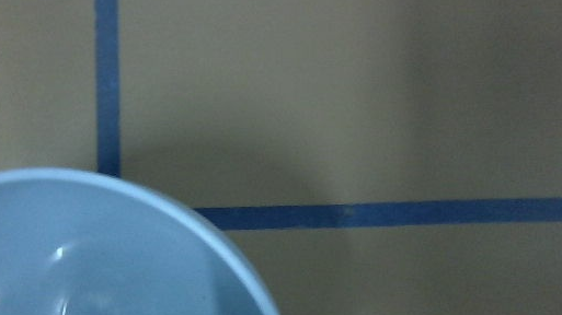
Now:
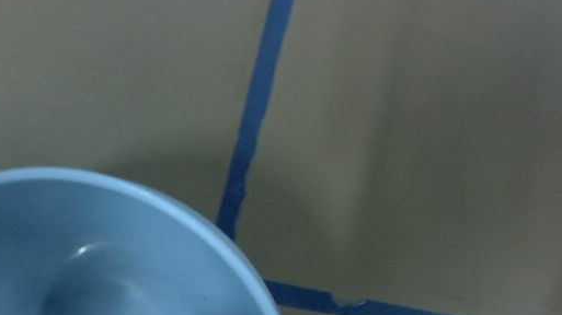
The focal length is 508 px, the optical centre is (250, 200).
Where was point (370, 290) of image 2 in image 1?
out of view
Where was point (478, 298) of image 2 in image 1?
out of view
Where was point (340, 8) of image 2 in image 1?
out of view
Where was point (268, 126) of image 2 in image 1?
out of view
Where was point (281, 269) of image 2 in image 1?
out of view
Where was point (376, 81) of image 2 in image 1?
out of view
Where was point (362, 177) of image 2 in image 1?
out of view
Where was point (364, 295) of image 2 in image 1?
out of view
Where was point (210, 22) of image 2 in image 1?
out of view
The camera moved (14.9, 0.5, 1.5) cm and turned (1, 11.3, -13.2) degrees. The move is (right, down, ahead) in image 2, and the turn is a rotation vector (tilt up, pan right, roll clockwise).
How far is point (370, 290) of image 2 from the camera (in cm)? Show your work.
Match in image 1: out of view, so can't triangulate
Depth by eye: about 24.0 cm
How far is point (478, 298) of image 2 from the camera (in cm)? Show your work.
Match in image 1: out of view, so can't triangulate
Depth by eye: about 25.0 cm
